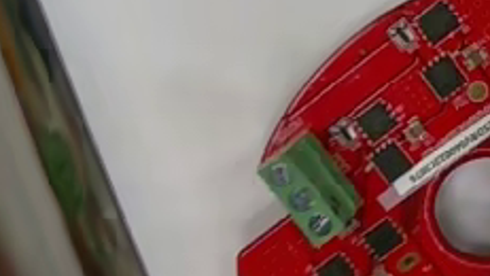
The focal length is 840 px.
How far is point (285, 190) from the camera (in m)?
0.137
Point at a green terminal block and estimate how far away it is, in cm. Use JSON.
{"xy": [312, 190], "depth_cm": 13.5}
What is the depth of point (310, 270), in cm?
15.0
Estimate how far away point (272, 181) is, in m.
0.138
